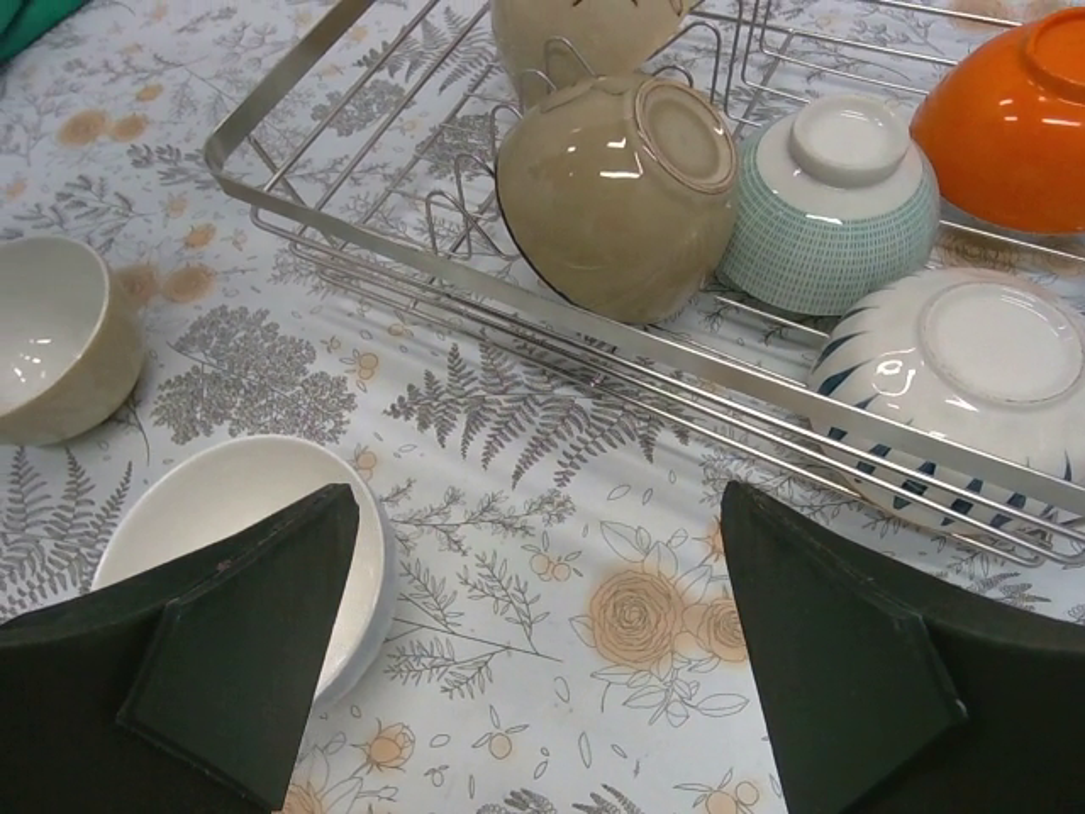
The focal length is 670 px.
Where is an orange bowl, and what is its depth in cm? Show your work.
Position in the image: (1001, 128)
Opposite edges: (998, 38), (998, 224)
Size in pixels = 224 − 38 = 186 px
Actual size ≈ 8.9 cm
Distance from the camera = focal length × actual size / size in pixels = 670 × 8.9 / 186 = 32.1 cm
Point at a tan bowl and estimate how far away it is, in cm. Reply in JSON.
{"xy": [616, 170], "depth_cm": 24.5}
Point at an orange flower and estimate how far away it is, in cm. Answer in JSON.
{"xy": [85, 128], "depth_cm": 49.7}
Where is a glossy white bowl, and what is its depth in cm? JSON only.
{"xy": [239, 482], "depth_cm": 28.9}
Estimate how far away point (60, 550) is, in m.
0.338
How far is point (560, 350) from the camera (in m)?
0.353
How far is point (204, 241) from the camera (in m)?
0.426
